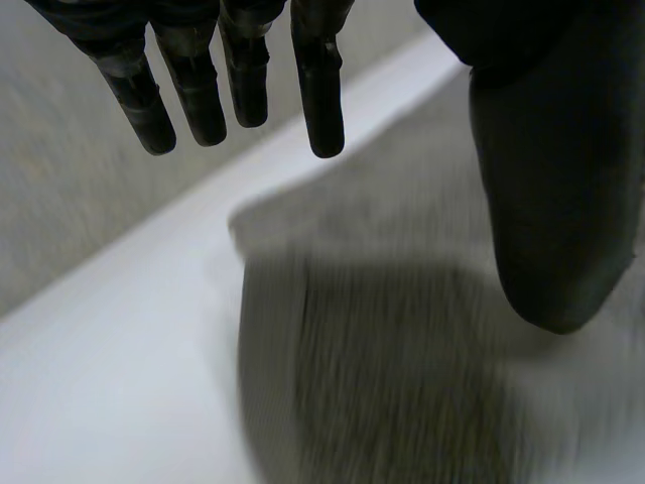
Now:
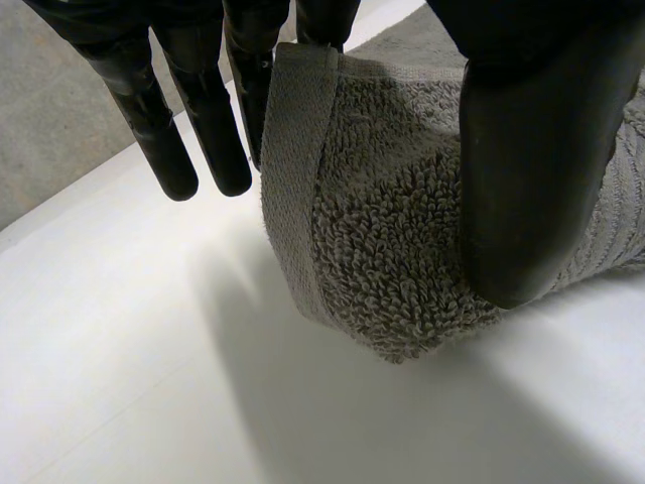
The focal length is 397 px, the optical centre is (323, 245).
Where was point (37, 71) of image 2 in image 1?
[17, 189]
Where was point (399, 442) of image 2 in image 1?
out of view
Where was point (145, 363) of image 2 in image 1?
out of view
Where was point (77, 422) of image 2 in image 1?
out of view
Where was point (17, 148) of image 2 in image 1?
out of view
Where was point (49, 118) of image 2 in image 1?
[26, 232]
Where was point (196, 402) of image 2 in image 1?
out of view
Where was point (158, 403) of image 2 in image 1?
out of view
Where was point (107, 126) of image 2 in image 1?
[84, 235]
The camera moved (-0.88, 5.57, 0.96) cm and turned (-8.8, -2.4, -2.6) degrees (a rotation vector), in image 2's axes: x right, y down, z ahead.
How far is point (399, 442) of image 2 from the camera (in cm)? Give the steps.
In image 1: out of view, so can't triangulate
Depth ~ 18.8 cm
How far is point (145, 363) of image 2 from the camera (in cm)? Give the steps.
In image 1: out of view, so can't triangulate
Depth ~ 25.7 cm
